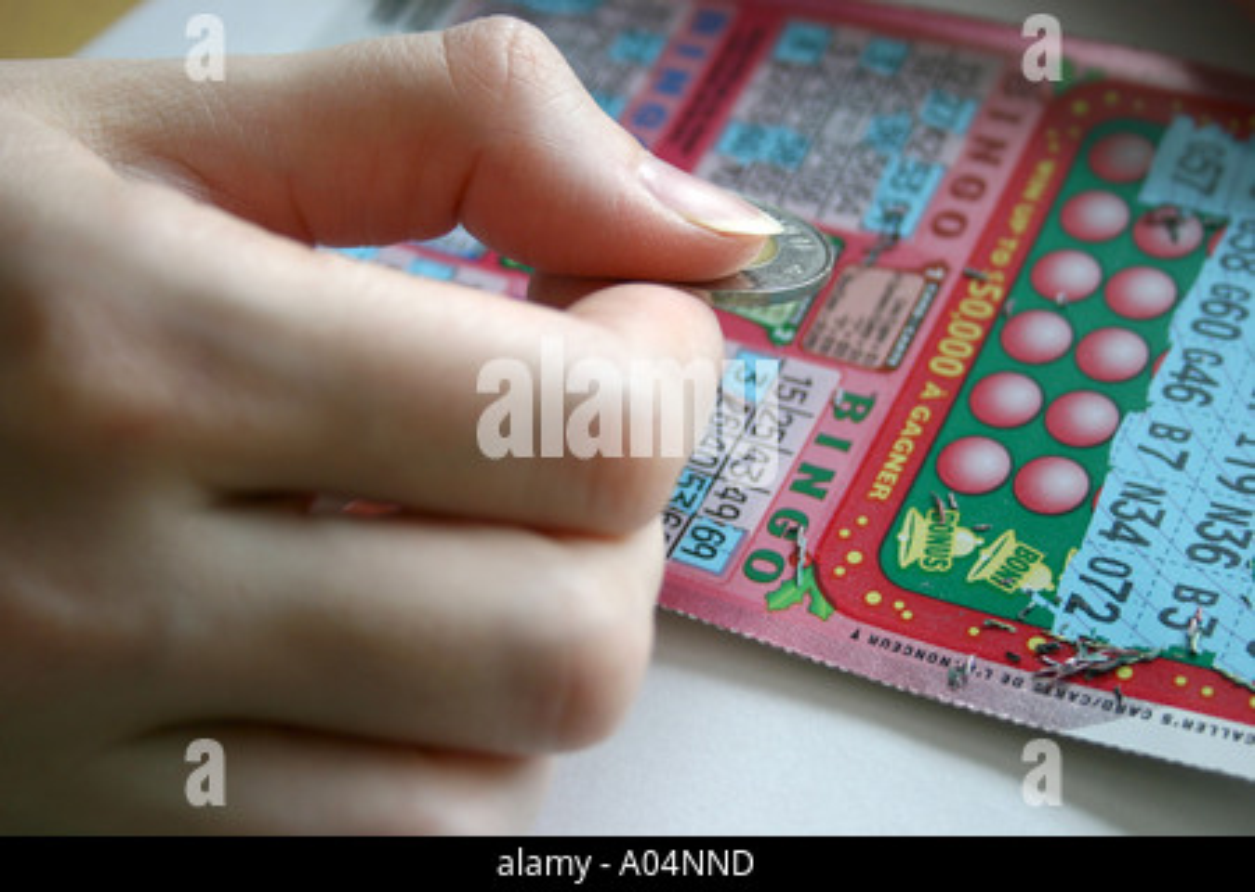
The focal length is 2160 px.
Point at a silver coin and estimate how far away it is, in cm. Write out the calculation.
Pixel: (776, 266)
Opposite edges: (712, 302), (826, 238)
Size in pixels = √((826 - 712)² + (302 - 238)²) = 131 px
True size ≈ 1.5 cm
Distance from the camera = focal length × true size / size in pixels = 2160 × 1.5 / 131 = 24.7 cm
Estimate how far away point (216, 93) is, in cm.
23.8
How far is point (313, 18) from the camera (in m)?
0.33
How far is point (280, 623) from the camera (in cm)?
20.7
